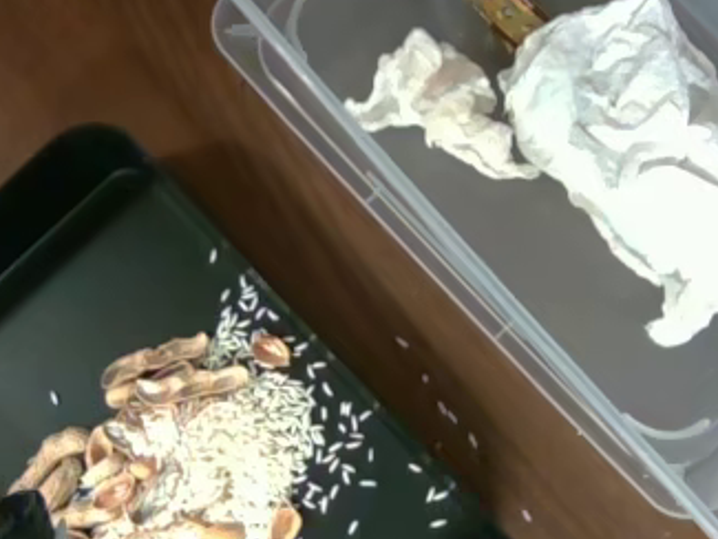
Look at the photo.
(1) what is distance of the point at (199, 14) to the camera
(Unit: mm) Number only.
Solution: 355
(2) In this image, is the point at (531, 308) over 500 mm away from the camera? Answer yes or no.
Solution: No
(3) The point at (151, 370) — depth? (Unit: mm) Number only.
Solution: 330
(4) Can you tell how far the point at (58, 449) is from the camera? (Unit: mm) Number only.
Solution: 328
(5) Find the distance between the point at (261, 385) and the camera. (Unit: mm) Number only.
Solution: 326
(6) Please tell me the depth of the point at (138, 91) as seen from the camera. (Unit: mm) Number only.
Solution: 352
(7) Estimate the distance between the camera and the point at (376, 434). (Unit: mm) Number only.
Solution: 321
